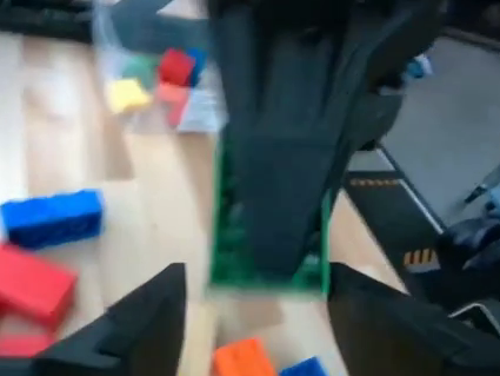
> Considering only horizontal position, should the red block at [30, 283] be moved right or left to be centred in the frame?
right
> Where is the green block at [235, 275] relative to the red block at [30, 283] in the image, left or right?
right
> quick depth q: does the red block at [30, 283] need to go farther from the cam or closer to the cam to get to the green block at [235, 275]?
closer
